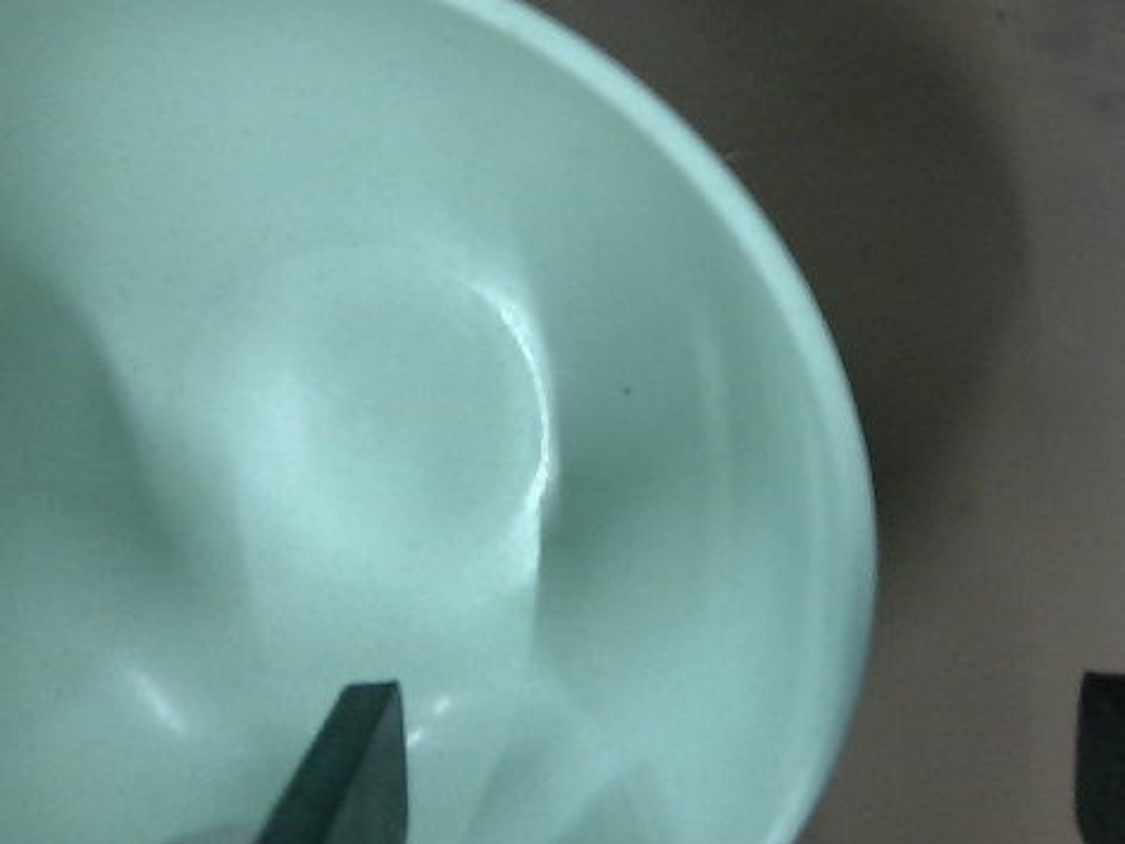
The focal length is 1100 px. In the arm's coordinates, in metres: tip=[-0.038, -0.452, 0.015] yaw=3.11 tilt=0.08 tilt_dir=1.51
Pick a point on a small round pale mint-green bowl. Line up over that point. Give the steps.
Small round pale mint-green bowl: pixel (344, 339)
Spot straight below the gripper: (737, 711)
Gap right in the picture ≈ -0.057 m
Gap up in the picture ≈ 0.053 m
Picture right, in the arm's axes = (cos(yaw), sin(yaw)) = (cos(3.11), sin(3.11)) = (-1.000, 0.032)
Picture up, in the arm's axes = (-sin(yaw), cos(yaw)) = (-0.032, -1.000)
Move = gap right × picture right + gap up × picture up = -0.057 × (-1.000, 0.032) + 0.053 × (-0.032, -1.000) = (0.055, -0.055) m
New position = tip + move = (-0.038, -0.452) + (0.055, -0.055) = (0.017, -0.507) m
Distance to move = √(0.055² + (-0.055)²) = 0.078 m
Lined up already (within 0.02 m)? 0.078 ≥ 0.02, so no
